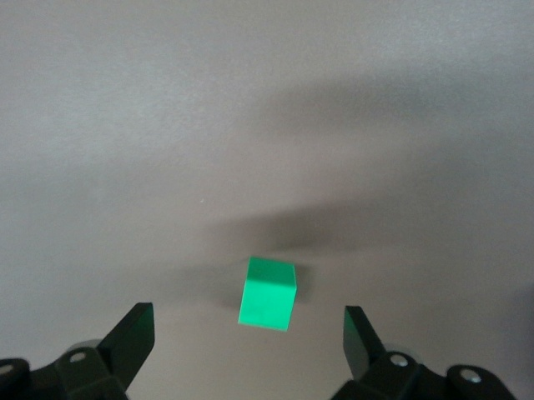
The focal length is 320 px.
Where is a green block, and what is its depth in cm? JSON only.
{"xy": [269, 292], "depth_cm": 22.2}
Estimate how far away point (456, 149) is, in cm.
22.6
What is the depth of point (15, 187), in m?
0.242
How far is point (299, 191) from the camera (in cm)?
23.7
